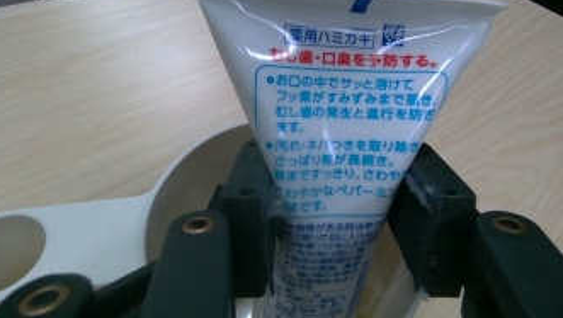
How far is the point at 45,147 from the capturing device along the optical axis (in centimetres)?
22.8

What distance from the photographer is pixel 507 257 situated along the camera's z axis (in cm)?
6.0

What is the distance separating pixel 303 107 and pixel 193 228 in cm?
3.3

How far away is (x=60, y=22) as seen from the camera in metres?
0.309

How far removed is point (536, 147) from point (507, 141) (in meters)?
0.022

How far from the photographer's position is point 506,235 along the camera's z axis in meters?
0.065

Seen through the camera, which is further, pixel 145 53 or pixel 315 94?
pixel 145 53

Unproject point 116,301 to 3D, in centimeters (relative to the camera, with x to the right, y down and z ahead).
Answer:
(-2.8, 2.4, 6.4)

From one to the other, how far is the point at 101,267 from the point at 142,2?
1.043 feet

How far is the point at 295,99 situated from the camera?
0.253 ft

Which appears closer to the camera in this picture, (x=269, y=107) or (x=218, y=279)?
(x=218, y=279)

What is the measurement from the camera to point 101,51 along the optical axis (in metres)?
0.289

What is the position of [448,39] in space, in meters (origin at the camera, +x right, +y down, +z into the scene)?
(0.035, -0.025, 0.074)

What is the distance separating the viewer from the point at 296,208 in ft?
0.272

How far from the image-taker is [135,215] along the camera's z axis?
9.5 cm

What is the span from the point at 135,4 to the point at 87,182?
19.9 cm

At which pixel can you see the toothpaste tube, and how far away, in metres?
[346, 107], 0.077 metres

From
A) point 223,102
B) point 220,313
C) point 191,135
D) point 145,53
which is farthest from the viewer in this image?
point 145,53
